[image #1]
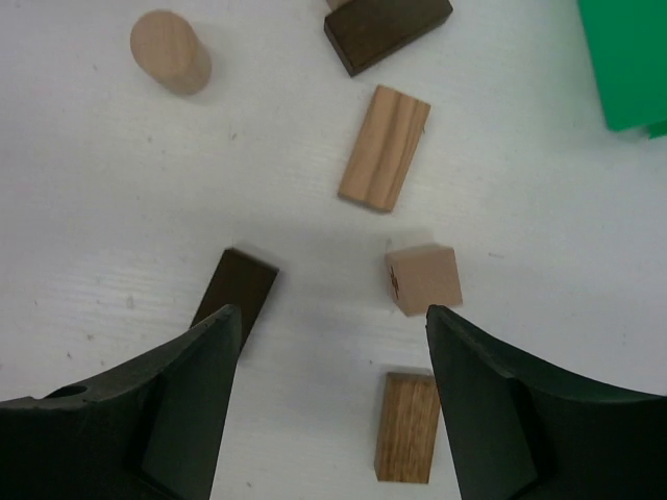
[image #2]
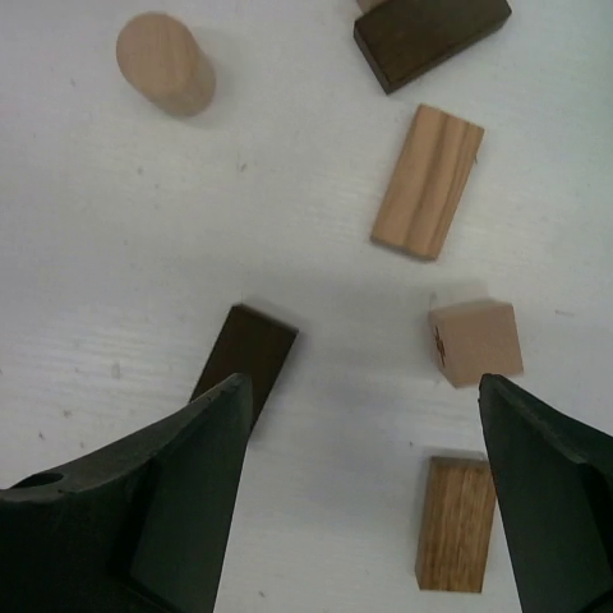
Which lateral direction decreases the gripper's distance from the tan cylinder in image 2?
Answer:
Left
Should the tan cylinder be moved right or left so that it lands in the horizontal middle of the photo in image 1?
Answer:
Right
